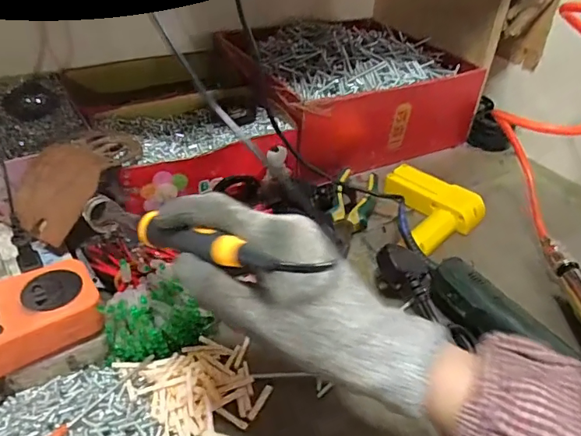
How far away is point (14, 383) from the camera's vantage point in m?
0.349

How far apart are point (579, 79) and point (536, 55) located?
0.073 metres

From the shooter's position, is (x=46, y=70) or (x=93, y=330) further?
(x=46, y=70)

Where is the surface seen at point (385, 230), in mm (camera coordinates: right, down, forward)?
(108, 14, 552)

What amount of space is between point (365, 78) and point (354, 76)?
0.047 feet

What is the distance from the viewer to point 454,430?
237mm

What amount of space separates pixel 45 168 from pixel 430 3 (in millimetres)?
563

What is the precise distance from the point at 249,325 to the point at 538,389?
14.2 cm

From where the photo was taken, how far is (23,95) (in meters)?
0.578

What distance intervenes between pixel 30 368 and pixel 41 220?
143mm

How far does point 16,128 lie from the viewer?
21.15 inches

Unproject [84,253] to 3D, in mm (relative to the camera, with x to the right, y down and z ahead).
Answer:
(-191, 33, 451)

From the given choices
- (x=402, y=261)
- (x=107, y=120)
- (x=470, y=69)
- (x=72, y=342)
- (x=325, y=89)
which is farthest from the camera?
(x=470, y=69)

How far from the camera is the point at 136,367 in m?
0.378

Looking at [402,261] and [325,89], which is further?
[325,89]

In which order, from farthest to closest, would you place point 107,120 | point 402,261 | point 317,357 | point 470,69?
point 470,69 → point 107,120 → point 402,261 → point 317,357

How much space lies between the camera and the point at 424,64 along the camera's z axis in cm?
67.5

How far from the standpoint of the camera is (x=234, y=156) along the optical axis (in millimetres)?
525

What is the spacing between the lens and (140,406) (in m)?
0.353

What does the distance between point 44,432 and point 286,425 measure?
6.51 inches

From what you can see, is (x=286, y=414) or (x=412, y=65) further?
(x=412, y=65)

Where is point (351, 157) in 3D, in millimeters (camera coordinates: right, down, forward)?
(82, -81, 651)

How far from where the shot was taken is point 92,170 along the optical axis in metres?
0.447
